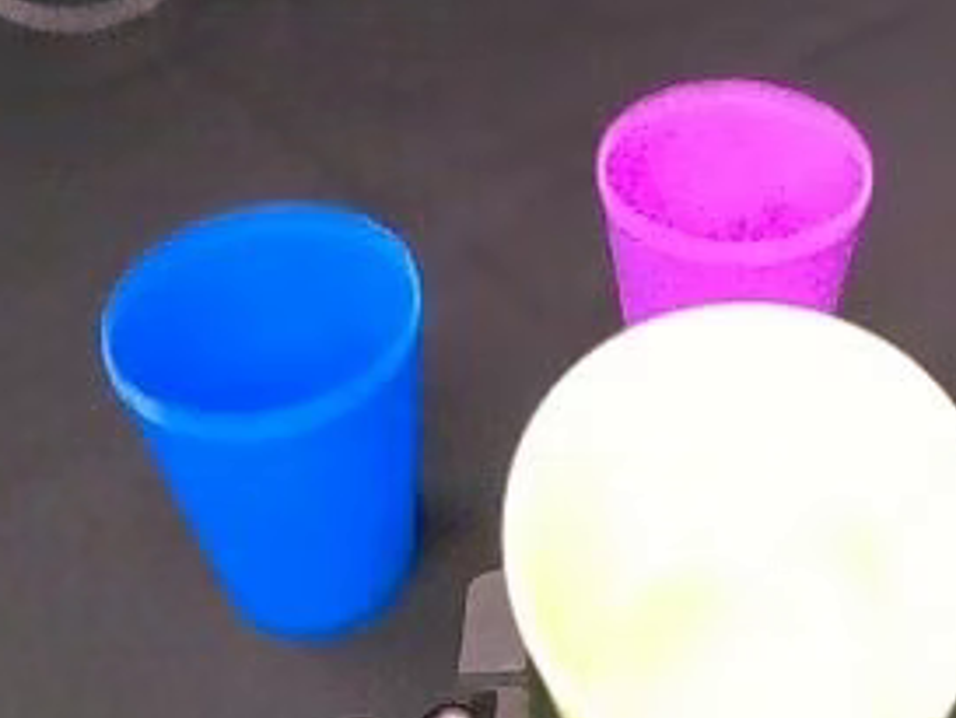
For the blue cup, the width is 6 cm.
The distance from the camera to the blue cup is 31 cm.
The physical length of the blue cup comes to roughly 9 cm.
